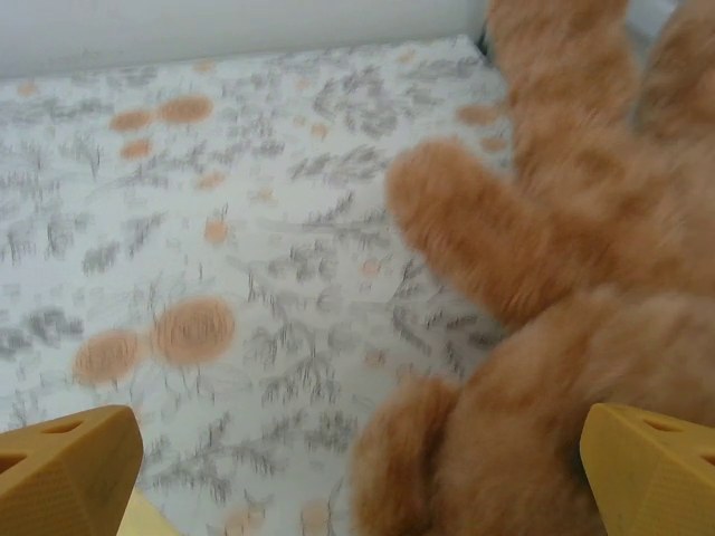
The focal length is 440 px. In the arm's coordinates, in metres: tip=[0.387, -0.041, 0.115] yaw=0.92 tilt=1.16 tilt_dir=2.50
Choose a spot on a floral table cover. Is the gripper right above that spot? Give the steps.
Floral table cover: pixel (209, 274)
Where the gripper would land: (364, 518)
Offset right in the image ≈ -0.084 m
Offset up in the image ≈ 0.117 m
Image right, in the arm's axes = (cos(yaw), sin(yaw)) = (cos(0.92), sin(0.92)) = (0.606, 0.796)
Image up, in the arm's axes = (-sin(yaw), cos(yaw)) = (-0.796, 0.606)
Move = offset right × image right + offset up × image up = -0.084 × (0.606, 0.796) + 0.117 × (-0.796, 0.606) = (-0.144, 0.004) m
New position = tip + move = (0.387, -0.041) + (-0.144, 0.004) = (0.243, -0.037) m
Length of the move = √((-0.144)² + 0.004²) = 0.144 m
Lined up (within 0.02 m)? 0.144 ≥ 0.02, so no
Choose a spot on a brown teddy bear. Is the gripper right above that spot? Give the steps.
Brown teddy bear: pixel (607, 201)
Where the gripper would land: (364, 518)
Offset right in the image ≈ 0.097 m
Offset up in the image ≈ 0.096 m
Image right, in the arm's axes = (cos(yaw), sin(yaw)) = (cos(0.92), sin(0.92)) = (0.606, 0.796)
Image up, in the arm's axes = (-sin(yaw), cos(yaw)) = (-0.796, 0.606)
Move = offset right × image right + offset up × image up = 0.097 × (0.606, 0.796) + 0.096 × (-0.796, 0.606) = (-0.018, 0.135) m
New position = tip + move = (0.387, -0.041) + (-0.018, 0.135) = (0.369, 0.094) m
Length of the move = √((-0.018)² + 0.135²) = 0.136 m
Lined up (within 0.02 m)? 0.136 ≥ 0.02, so no
